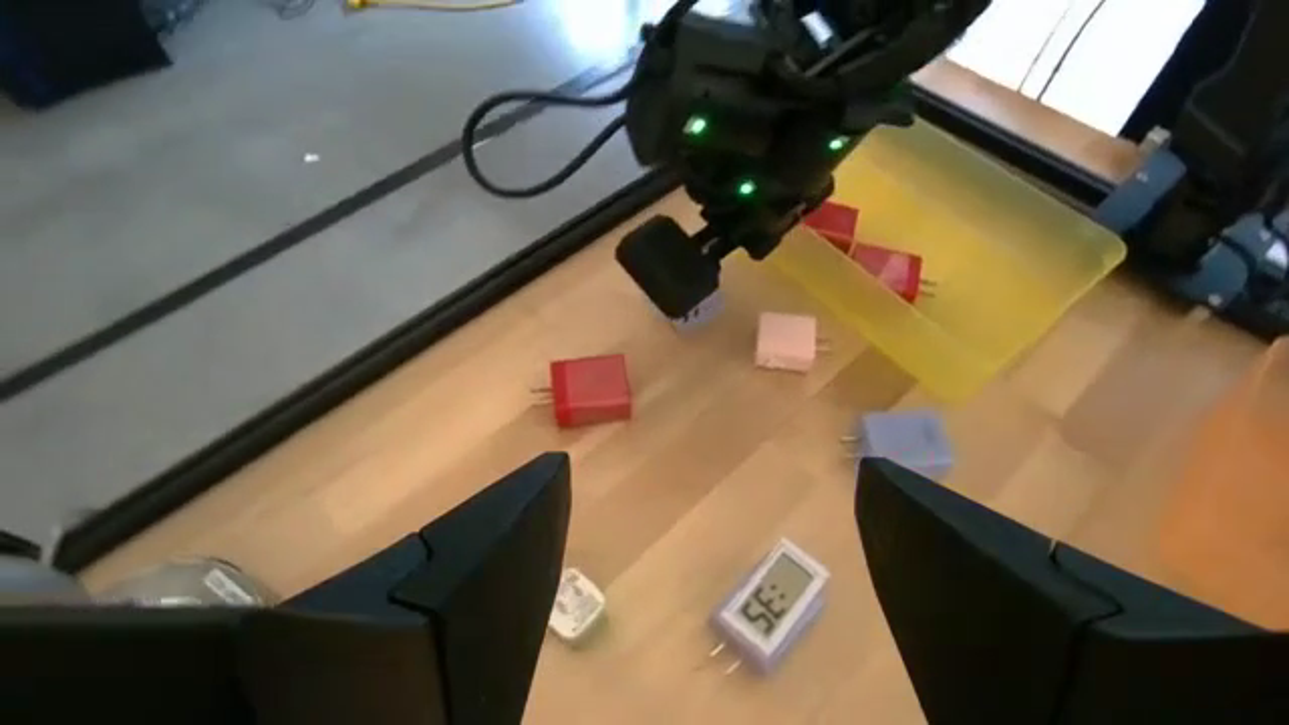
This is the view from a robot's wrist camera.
**Question:** width of the red charger block at (589, 379)? Give it in mm. No need to be exact.
**Answer:** about 55 mm

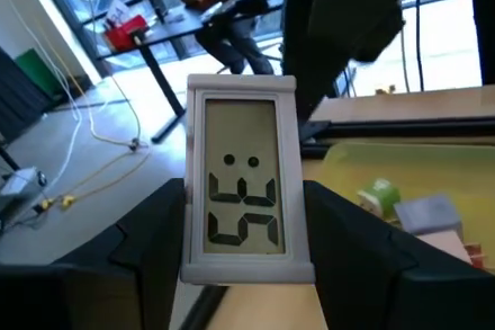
**Question:** width of the small white clock? Give it in mm. No need to be exact.
**Answer:** about 33 mm

